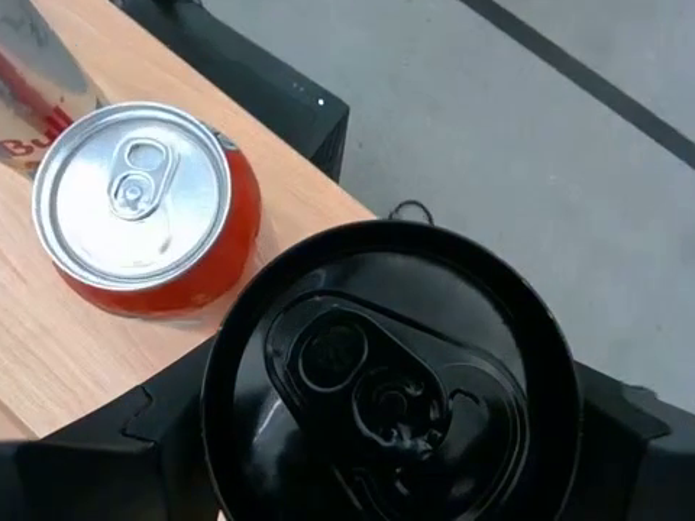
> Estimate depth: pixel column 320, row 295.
7.8 cm
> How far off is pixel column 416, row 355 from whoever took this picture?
7.4 cm
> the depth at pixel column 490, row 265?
7.8 cm
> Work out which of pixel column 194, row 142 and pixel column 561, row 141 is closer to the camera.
pixel column 194, row 142
